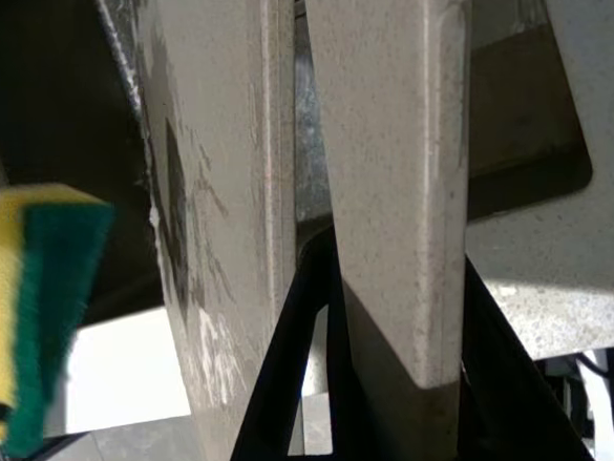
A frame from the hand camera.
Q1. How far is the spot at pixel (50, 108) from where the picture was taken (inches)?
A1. 30 in

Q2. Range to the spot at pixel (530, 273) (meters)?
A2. 0.44 m

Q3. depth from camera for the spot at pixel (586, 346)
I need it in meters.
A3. 0.42 m

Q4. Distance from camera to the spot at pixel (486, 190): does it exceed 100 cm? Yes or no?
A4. No

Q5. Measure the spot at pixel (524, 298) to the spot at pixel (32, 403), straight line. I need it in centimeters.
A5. 32 cm

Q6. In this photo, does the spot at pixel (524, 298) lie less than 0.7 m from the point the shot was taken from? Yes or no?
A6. Yes

